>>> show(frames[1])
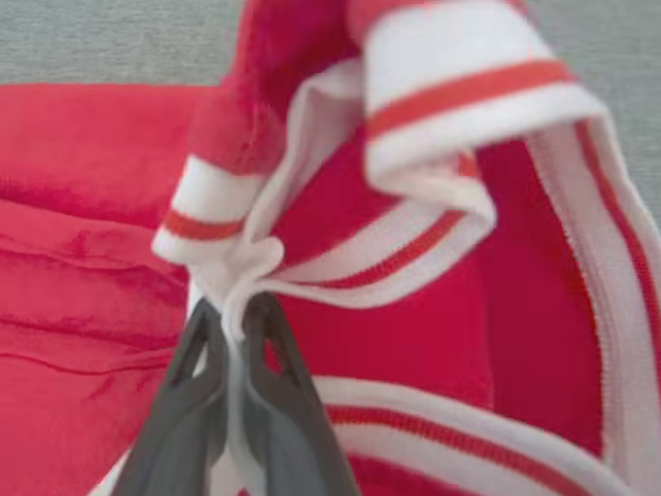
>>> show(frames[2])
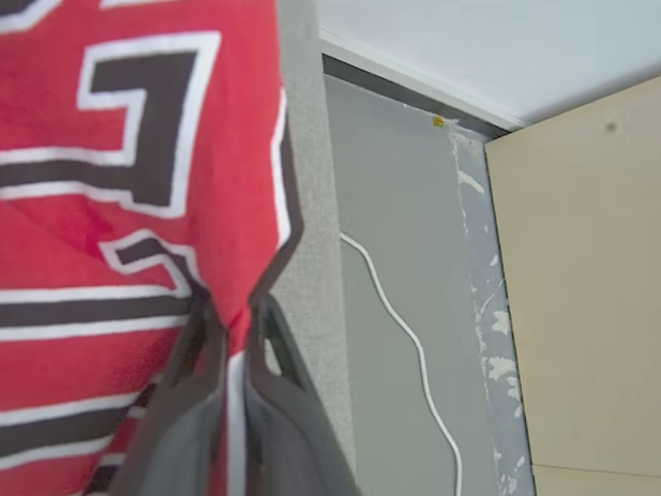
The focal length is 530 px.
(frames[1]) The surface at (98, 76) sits 185 mm from the camera.
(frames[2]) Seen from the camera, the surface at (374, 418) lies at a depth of 721 mm.
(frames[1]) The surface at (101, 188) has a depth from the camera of 163 mm.
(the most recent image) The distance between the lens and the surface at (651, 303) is 838 mm.
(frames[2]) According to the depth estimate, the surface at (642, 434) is 846 mm from the camera.
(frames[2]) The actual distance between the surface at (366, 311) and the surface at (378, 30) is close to 374 mm.
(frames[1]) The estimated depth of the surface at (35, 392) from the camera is 152 mm.
